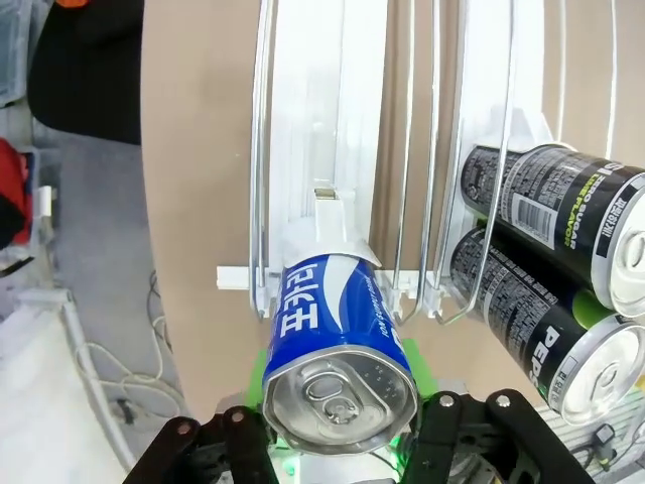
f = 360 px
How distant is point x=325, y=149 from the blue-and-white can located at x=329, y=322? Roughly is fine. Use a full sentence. In the real scene, the blue-and-white can located at x=329, y=322 and point x=325, y=149 are separated by 13 cm, point to point.
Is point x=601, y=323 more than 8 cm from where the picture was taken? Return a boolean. true
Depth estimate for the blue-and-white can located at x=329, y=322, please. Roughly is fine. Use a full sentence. The blue-and-white can located at x=329, y=322 has a depth from the camera of 12 cm.
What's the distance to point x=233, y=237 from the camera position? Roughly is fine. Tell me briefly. Point x=233, y=237 lies at roughly 24 cm from the camera.
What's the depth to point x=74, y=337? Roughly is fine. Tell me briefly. The camera's distance to point x=74, y=337 comes out to 125 cm.
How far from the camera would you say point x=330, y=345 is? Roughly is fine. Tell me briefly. The depth of point x=330, y=345 is 11 cm.
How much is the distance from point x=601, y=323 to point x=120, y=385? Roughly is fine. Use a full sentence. A string stretched from point x=601, y=323 to point x=120, y=385 would measure 171 cm.
